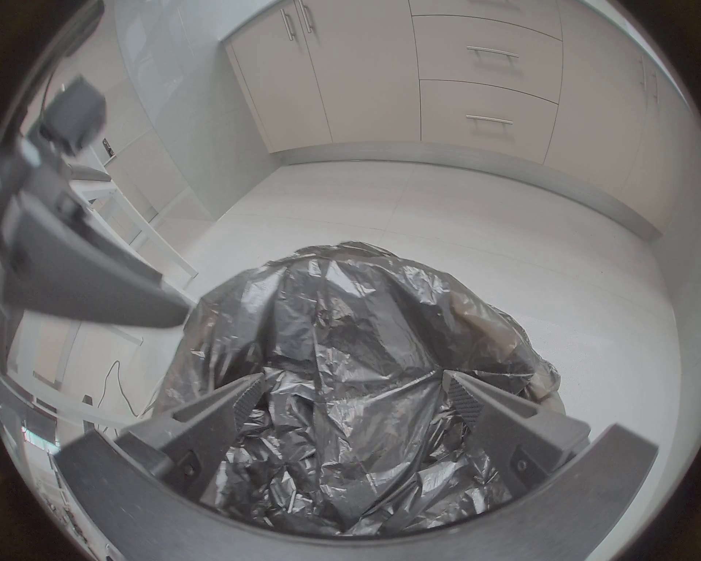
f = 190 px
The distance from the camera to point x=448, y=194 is 21.0 inches.
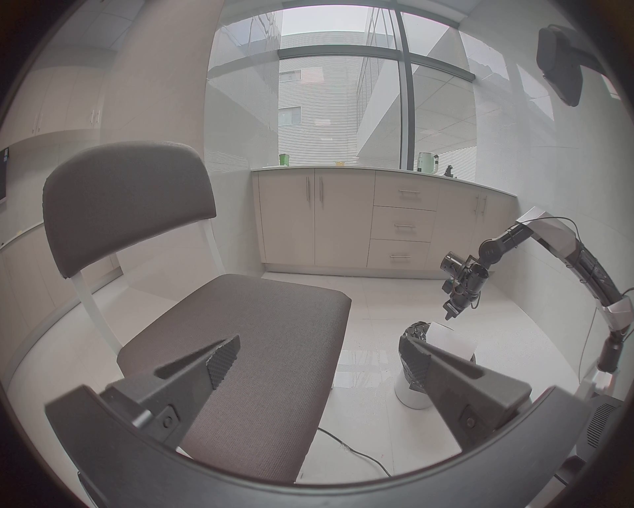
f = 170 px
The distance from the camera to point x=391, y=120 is 47.3 inches.
